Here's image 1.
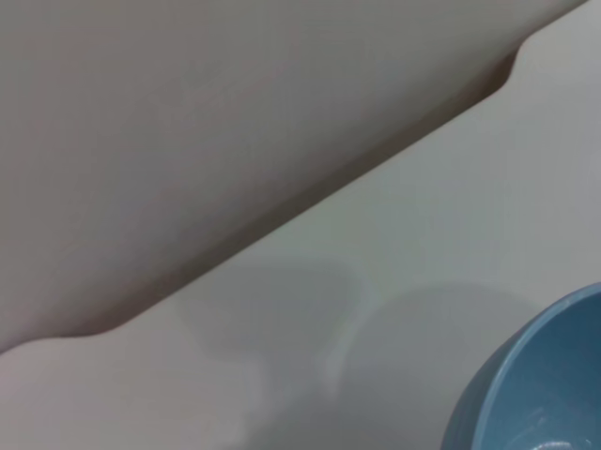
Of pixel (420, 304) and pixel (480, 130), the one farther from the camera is pixel (480, 130).
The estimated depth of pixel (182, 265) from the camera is 14.9 inches.
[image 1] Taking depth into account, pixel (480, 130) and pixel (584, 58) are 4.1 inches apart.
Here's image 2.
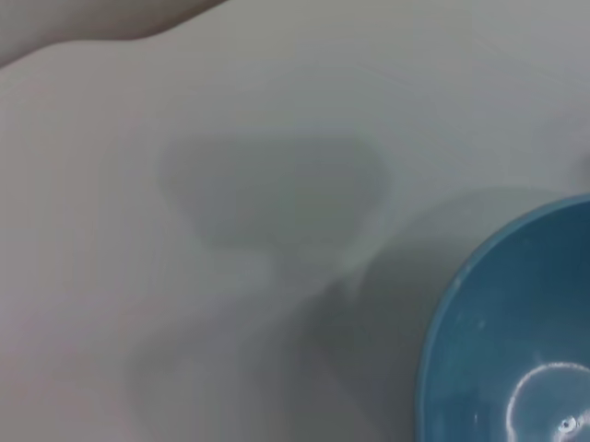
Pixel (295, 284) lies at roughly 9.8 inches from the camera.
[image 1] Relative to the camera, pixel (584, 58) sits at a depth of 16.4 inches.
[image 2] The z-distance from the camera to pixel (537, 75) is 10.9 inches.
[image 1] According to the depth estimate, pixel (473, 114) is 15.6 inches from the camera.
